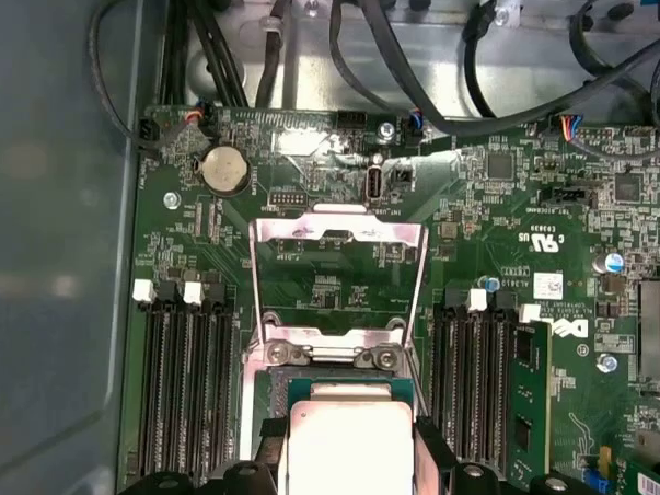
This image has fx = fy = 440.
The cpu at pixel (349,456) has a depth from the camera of 14 cm.
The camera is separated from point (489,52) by 22 cm.
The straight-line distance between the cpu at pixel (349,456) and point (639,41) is 24 cm.
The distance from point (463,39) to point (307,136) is 9 cm.
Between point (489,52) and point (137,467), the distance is 25 cm.
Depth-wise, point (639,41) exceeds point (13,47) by 10 cm.
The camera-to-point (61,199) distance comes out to 14 cm.
